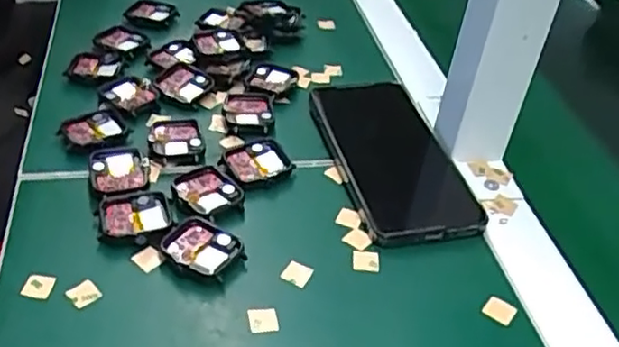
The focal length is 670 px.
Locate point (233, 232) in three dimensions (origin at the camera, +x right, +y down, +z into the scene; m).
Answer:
(-0.047, 0.036, 0.411)

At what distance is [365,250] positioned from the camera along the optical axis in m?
0.420

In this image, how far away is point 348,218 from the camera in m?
0.438

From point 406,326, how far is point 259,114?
0.688 feet

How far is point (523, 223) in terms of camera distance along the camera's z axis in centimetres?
46.6

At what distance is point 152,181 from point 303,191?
0.104 m

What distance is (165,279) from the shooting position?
1.273 ft

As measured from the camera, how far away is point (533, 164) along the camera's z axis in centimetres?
62.1

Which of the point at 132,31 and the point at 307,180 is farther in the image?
the point at 132,31

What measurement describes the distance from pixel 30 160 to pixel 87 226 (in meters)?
0.083

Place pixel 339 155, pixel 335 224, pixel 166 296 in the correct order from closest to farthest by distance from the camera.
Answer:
pixel 166 296, pixel 335 224, pixel 339 155

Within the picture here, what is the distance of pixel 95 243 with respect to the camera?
0.401m

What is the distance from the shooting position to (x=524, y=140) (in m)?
0.609

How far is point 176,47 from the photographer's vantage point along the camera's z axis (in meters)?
0.575

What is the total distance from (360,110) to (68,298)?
0.278 m

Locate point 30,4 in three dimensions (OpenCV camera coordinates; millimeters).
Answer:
(-429, -261, 992)

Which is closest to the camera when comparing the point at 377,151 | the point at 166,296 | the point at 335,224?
the point at 166,296

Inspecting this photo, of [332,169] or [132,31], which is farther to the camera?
[132,31]

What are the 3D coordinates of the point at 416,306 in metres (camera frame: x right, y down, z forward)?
(0.061, 0.076, 0.387)

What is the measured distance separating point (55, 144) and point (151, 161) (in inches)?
2.88

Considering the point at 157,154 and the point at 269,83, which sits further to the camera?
the point at 269,83

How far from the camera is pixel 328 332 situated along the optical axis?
1.213 ft

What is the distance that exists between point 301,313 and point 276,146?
0.141m
